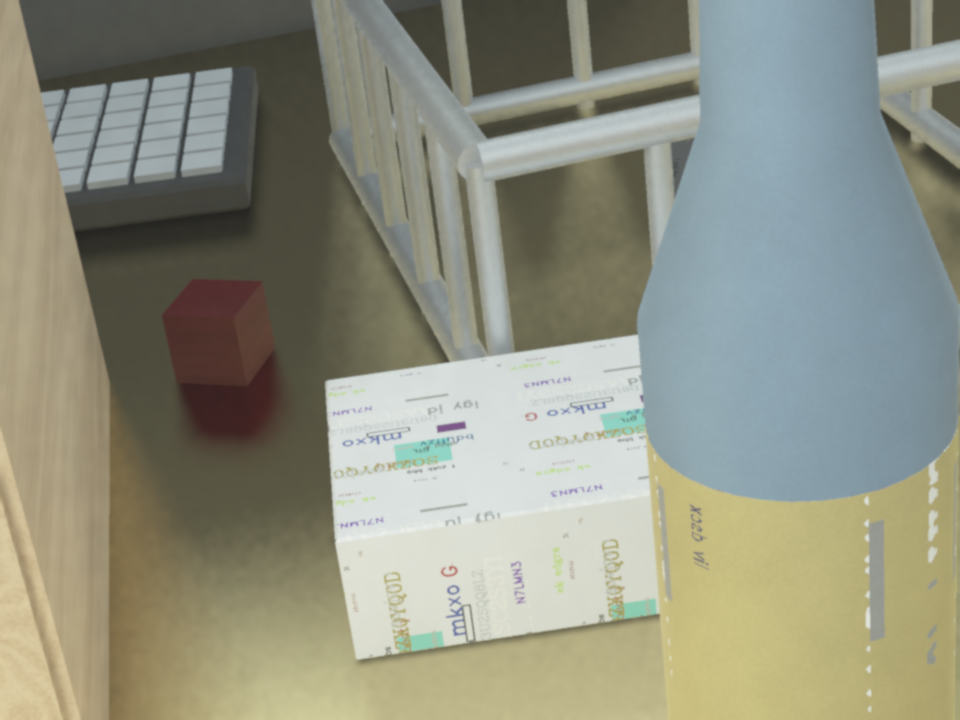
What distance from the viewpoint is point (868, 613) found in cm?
36.0

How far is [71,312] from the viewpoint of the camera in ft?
1.90

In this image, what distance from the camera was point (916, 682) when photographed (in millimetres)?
375

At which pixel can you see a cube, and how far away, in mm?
(218,332), 634 mm

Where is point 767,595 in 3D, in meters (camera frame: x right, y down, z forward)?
(0.054, 0.044, 0.359)

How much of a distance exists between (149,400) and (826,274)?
1.163 feet

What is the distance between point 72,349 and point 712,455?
270 millimetres

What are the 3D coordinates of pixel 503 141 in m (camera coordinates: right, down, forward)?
(0.007, -0.061, 0.537)

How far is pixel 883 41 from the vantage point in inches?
33.45

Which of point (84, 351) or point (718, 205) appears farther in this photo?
point (84, 351)

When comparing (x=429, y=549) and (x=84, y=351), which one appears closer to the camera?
(x=429, y=549)

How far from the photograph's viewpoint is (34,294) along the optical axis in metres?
0.50

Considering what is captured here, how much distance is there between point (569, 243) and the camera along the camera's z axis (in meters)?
0.71

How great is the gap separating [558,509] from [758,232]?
17.1 centimetres

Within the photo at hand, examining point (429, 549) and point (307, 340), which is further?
point (307, 340)

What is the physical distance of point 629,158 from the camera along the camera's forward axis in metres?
0.77

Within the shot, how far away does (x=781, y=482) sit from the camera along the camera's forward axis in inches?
13.61

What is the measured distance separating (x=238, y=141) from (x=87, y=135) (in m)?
0.07
